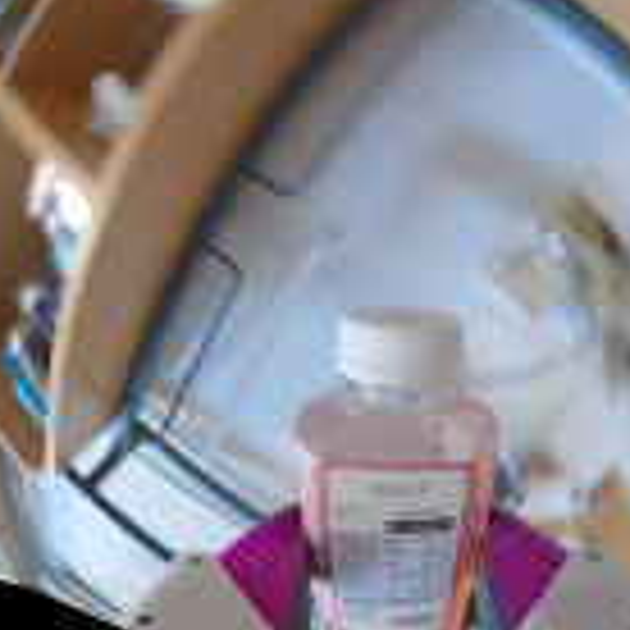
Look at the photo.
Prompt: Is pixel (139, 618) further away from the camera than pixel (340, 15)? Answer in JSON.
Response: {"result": false}

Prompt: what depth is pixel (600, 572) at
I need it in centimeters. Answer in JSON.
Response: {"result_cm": 6.8}

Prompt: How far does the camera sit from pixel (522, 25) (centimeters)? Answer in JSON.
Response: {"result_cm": 33.2}

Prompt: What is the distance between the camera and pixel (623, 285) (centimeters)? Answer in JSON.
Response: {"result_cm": 26.5}

